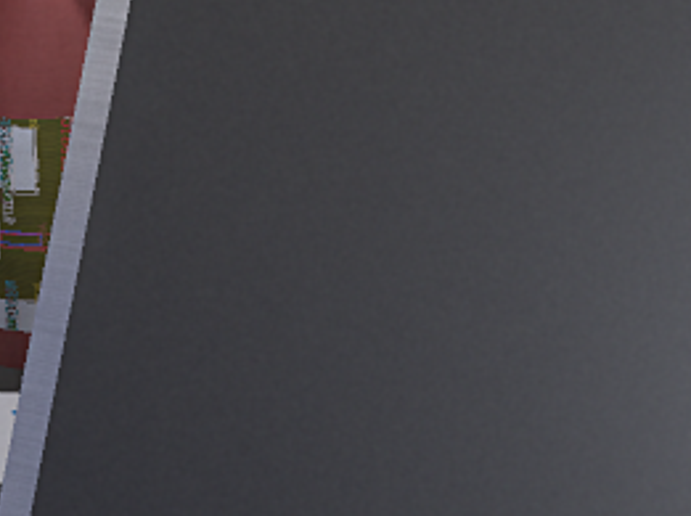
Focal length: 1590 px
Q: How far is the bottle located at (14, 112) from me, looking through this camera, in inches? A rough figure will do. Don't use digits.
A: Twenty inches.
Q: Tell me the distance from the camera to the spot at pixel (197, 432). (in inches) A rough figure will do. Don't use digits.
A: Fifteen inches.
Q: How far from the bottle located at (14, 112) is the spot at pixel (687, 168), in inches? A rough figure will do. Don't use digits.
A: Nine inches.
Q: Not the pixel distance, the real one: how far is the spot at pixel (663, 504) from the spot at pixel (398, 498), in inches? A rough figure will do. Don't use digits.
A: Two inches.
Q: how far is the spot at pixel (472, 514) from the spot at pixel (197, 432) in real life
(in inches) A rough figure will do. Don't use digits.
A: Three inches.
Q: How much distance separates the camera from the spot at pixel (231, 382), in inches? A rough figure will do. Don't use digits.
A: Fifteen inches.
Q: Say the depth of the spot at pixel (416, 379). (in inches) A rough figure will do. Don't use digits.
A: Fourteen inches.
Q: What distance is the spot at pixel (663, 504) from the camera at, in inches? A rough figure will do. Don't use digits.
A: Fourteen inches.
